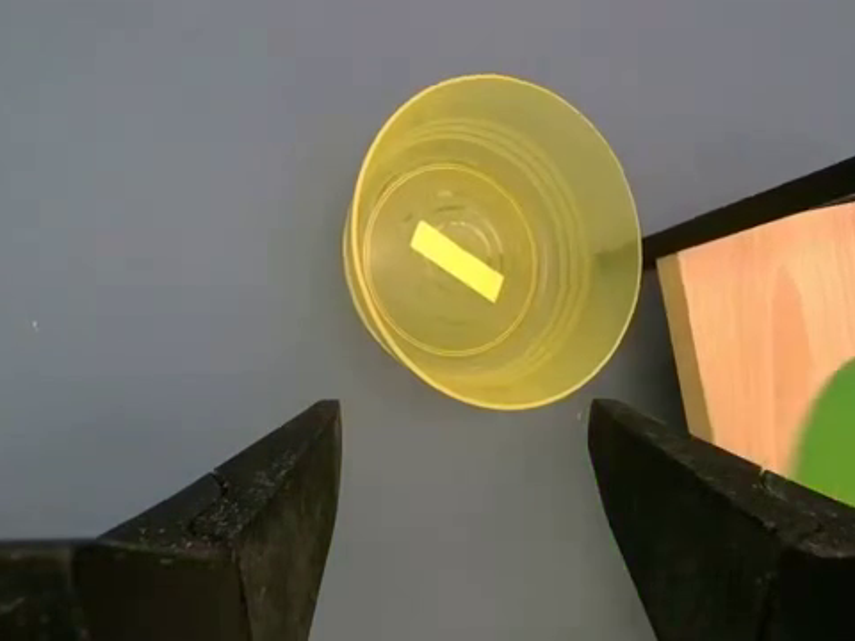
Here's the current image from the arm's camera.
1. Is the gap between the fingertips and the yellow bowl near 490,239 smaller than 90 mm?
no
